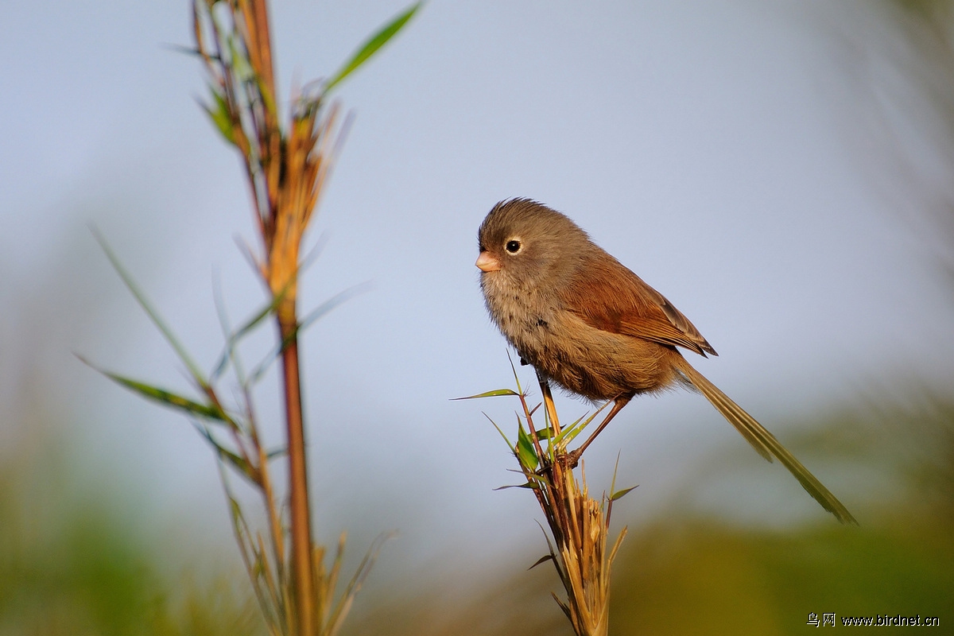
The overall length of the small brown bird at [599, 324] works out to 11 cm.
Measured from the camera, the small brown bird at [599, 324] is 23 cm away.
